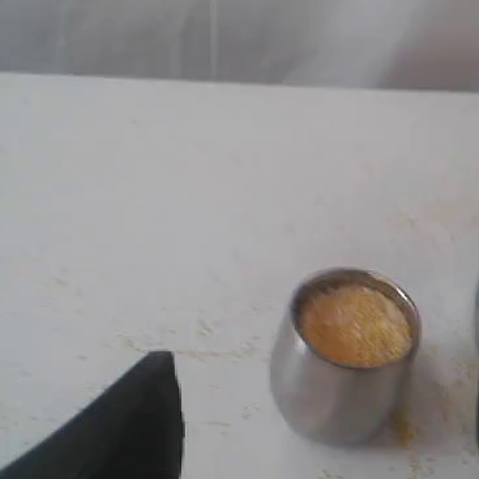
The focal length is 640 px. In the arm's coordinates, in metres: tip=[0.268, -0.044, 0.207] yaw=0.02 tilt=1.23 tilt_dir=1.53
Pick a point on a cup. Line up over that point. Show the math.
Cup: pixel (343, 364)
Going straight down, the gripper lands: below the picture
Offset right in the picture ~ 0.032 m
Offset up in the picture ~ 0.110 m
Picture right, in the arm's axes = (cos(yaw), sin(yaw)) = (cos(0.02), sin(0.02)) = (1.000, 0.020)
Picture up, in the arm's axes = (-sin(yaw), cos(yaw)) = (-0.020, 1.000)
Move = offset right * picture right + offset up * picture up = 0.032 * (1.000, 0.020) + 0.110 * (-0.020, 1.000) = (0.030, 0.111) m
New position = tip + move = (0.268, -0.044) + (0.030, 0.111) = (0.298, 0.067) m
Length of the move = sqrt(0.030**2 + 0.111**2) = 0.115 m
Lined up already (within 0.02 m)? 0.115 >= 0.02, so no
